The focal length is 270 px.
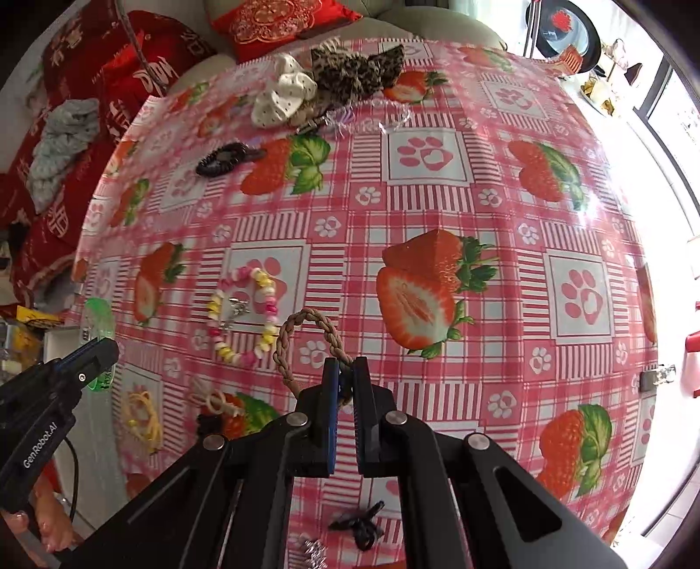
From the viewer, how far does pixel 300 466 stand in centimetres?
6.6

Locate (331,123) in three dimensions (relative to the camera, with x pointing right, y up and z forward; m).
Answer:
(-0.011, 0.171, 0.222)

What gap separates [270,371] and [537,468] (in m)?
0.21

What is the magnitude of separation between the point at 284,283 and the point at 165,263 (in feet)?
0.46

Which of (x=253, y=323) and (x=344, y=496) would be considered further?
(x=253, y=323)

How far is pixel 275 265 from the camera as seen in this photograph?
7.81 inches

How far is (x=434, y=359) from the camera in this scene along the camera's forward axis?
15.9cm

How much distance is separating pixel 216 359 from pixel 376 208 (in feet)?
0.55

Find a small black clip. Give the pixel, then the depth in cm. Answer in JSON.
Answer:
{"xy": [361, 523], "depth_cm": 13.2}

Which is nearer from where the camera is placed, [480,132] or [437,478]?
[437,478]

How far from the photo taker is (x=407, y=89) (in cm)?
22.8

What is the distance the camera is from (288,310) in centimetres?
18.7

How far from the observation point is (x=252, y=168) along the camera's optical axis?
0.23 meters

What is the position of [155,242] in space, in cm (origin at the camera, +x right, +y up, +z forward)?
(-20.3, 6.2, 23.7)

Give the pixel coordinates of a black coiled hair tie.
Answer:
(223, 159)

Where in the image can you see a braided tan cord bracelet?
[306, 317]

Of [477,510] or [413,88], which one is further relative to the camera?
[413,88]

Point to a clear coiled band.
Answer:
[376,116]

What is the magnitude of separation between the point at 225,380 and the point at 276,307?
0.230 feet

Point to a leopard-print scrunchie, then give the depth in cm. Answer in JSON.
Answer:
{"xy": [355, 70], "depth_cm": 20.6}

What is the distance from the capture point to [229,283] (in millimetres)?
200

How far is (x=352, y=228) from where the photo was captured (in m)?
0.19

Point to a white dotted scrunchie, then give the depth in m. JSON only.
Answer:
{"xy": [285, 99], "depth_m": 0.218}
